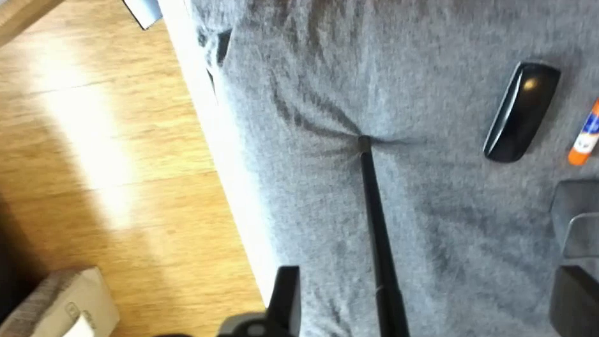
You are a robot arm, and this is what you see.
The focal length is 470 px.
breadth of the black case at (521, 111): 2.6in
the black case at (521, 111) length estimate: 6.1in
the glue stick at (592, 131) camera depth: 27.6in
